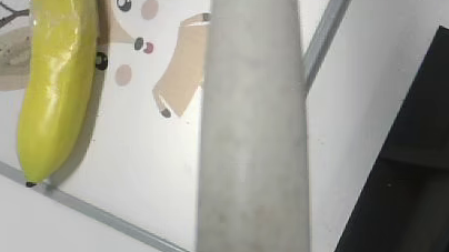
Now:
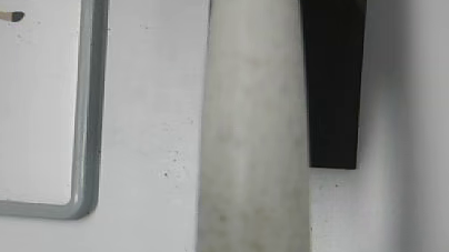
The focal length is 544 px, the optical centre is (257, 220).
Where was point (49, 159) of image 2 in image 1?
hidden
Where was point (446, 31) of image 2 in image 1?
out of view
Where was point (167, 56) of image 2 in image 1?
[334, 174]
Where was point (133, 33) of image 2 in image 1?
[313, 146]
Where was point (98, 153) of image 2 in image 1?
hidden
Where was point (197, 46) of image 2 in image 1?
[361, 175]
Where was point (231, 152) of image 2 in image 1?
moved
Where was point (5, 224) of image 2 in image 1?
out of view
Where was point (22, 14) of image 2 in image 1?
hidden
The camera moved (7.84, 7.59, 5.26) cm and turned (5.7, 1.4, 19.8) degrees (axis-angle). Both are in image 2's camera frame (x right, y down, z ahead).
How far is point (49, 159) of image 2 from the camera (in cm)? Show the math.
Match in image 1: hidden, so can't triangulate
Depth ≈ 28.6 cm
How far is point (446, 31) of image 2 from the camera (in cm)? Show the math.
Match in image 1: out of view, so can't triangulate
Depth ≈ 26.3 cm
